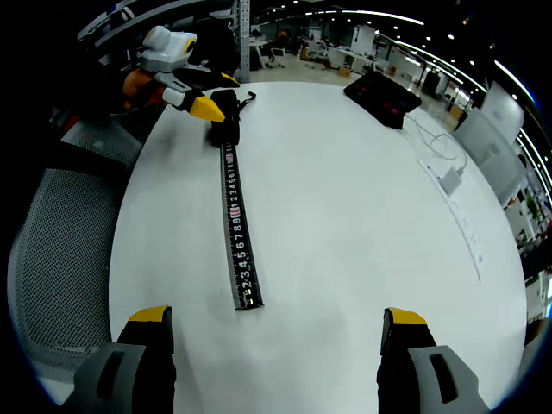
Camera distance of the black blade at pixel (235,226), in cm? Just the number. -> 18.3
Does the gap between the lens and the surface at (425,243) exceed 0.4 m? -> no
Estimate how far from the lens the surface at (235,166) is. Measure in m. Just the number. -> 0.223
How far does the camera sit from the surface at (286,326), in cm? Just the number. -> 14.8
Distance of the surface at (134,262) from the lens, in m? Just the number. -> 0.170
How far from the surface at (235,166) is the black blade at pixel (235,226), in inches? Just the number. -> 3.4
